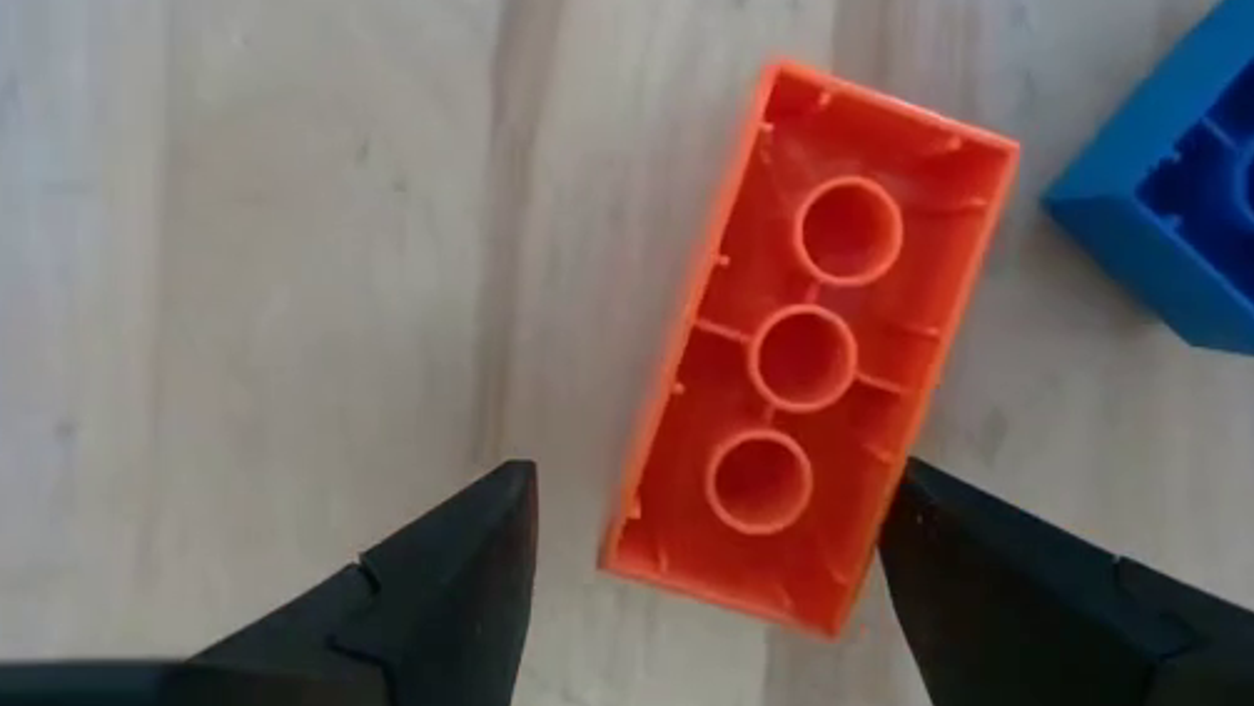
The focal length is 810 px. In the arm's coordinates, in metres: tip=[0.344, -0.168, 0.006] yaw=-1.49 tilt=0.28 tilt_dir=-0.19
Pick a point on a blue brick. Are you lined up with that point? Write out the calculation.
Blue brick: at (1245, 140)
Going straight down, the gripper lands at: (702, 483)
Offset right in the picture: about 0.063 m
Offset up in the picture: about 0.043 m
Picture right, in the arm's axes = (cos(yaw), sin(yaw)) = (cos(-1.49), sin(-1.49)) = (0.081, -0.997)
Picture up, in the arm's axes = (-sin(yaw), cos(yaw)) = (0.997, 0.081)
Move = offset right * picture right + offset up * picture up = 0.063 * (0.081, -0.997) + 0.043 * (0.997, 0.081) = (0.048, -0.059) m
New position = tip + move = (0.344, -0.168) + (0.048, -0.059) = (0.392, -0.227) m
Distance to move = sqrt(0.048^2 + (-0.059)^2) = 0.076 m
Lined up (within 0.02 m)? 0.076 >= 0.02, so no
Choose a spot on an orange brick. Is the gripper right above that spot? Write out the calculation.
Orange brick: at (811, 345)
Going straight down, the gripper lands at: (702, 483)
Offset right in the picture: about 0.012 m
Offset up in the picture: about 0.019 m
Picture right, in the arm's axes = (cos(yaw), sin(yaw)) = (cos(-1.49), sin(-1.49)) = (0.081, -0.997)
Picture up, in the arm's axes = (-sin(yaw), cos(yaw)) = (0.997, 0.081)
Move = offset right * picture right + offset up * picture up = 0.012 * (0.081, -0.997) + 0.019 * (0.997, 0.081) = (0.020, -0.010) m
New position = tip + move = (0.344, -0.168) + (0.020, -0.010) = (0.364, -0.178) m
Distance to move = sqrt(0.020^2 + (-0.010)^2) = 0.022 m
Lined up (within 0.02 m)? 0.022 >= 0.02, so no
